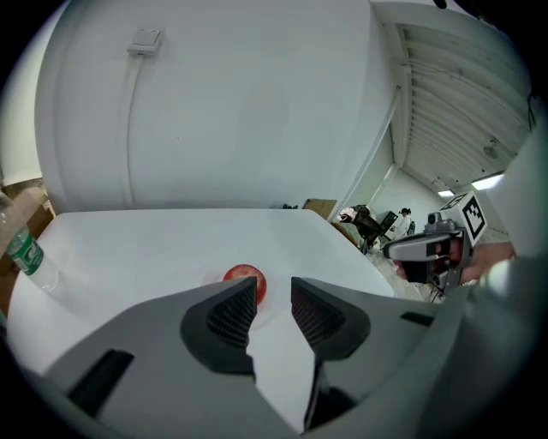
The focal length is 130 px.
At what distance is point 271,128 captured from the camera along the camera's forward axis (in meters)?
0.46

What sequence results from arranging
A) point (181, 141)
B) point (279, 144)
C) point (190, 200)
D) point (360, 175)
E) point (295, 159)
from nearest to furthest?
point (181, 141) → point (190, 200) → point (279, 144) → point (295, 159) → point (360, 175)

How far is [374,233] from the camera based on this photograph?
1673 millimetres

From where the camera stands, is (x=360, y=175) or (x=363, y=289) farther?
(x=360, y=175)

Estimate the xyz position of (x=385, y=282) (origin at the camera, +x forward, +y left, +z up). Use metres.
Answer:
(0.400, -0.452, -0.266)

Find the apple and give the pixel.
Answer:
(260, 282)

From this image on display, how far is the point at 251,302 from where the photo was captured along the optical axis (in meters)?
0.09

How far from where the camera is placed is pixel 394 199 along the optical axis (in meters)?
3.73

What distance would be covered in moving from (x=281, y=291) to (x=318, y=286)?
0.23 m

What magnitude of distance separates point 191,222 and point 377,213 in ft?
19.55

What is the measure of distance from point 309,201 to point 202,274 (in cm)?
92.3

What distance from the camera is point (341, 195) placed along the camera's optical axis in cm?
139.8

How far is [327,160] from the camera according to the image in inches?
33.03

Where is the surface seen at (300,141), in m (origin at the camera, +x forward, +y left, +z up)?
(0.598, -0.130, 0.389)

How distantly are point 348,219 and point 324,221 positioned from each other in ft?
5.91

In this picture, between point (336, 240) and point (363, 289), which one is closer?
point (363, 289)

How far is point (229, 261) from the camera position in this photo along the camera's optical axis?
28.9 cm

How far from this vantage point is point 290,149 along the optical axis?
23.22 inches
